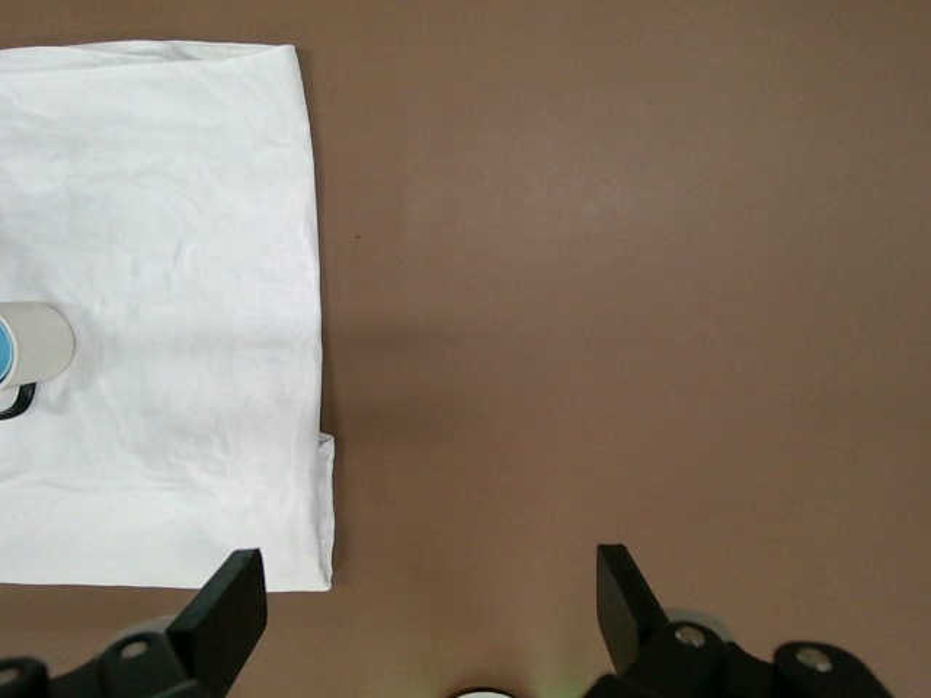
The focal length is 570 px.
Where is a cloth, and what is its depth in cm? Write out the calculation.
Position in the image: (160, 189)
Edge pixels: (167, 42), (167, 586)
Apparent size = 586 − 42 = 544 px
Actual size ≈ 60.0 cm
Distance = focal length × actual size / apparent size = 570 × 60.0 / 544 = 62.9 cm
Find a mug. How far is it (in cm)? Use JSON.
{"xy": [41, 345], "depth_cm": 56.3}
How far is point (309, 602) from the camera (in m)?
0.681
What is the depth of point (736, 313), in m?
0.605
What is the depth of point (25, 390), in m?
0.605
